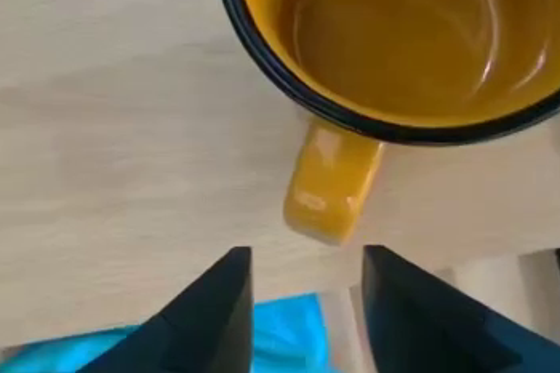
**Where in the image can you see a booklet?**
I can't tell, because I don't see any booklet.

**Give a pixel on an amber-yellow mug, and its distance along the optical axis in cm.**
[439, 0], 20.5 cm

